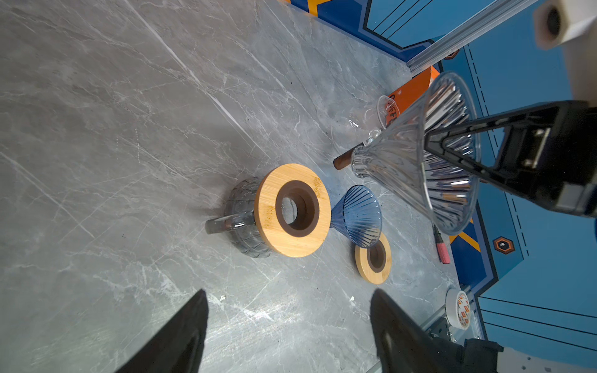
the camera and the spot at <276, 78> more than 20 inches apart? no
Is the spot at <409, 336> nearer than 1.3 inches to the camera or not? no
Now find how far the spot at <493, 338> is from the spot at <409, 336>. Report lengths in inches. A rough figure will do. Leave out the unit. 36
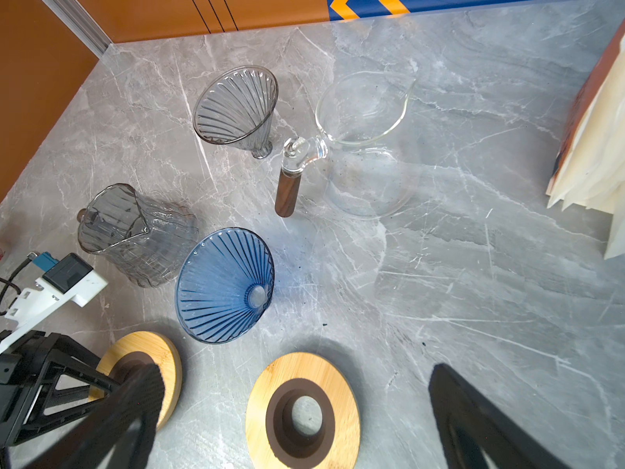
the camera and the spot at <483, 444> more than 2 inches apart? yes
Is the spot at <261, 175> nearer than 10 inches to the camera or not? no
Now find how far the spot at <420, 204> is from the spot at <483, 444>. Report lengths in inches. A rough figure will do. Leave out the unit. 10
